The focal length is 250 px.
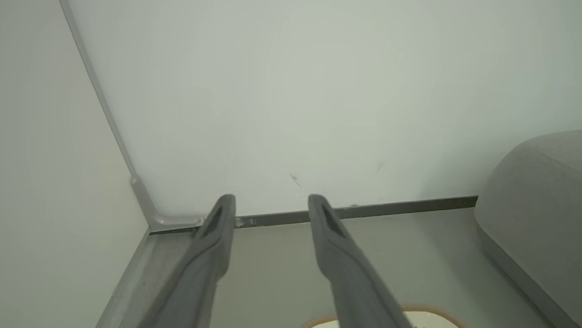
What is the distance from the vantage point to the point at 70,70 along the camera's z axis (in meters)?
0.587

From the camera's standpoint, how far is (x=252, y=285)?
67.8cm

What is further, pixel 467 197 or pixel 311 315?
pixel 467 197

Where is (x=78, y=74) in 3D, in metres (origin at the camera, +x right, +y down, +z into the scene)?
(-0.545, -0.232, 0.610)

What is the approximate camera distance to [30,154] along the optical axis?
1.452 feet

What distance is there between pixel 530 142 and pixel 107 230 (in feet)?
3.486

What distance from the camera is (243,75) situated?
0.690 metres

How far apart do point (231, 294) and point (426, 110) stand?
0.762m

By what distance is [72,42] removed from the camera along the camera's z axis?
1.986 ft

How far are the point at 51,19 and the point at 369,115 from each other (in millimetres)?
836

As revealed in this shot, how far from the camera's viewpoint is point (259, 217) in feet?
2.933

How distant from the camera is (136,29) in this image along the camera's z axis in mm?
631

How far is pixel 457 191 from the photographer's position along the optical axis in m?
0.891

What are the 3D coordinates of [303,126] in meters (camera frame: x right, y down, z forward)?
(0.036, -0.110, 0.760)

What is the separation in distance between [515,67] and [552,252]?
1.632 feet

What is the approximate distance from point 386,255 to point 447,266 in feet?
0.544

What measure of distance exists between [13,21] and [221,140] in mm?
506

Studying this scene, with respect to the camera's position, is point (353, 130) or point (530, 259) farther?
point (353, 130)

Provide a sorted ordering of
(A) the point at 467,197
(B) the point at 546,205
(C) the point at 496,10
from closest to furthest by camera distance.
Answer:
(B) the point at 546,205
(C) the point at 496,10
(A) the point at 467,197

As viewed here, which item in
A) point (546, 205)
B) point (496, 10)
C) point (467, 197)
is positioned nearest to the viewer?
point (546, 205)

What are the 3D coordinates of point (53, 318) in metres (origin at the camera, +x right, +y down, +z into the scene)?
(-0.465, 0.300, 0.416)

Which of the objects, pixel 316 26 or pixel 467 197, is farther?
pixel 467 197

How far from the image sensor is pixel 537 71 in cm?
70.5
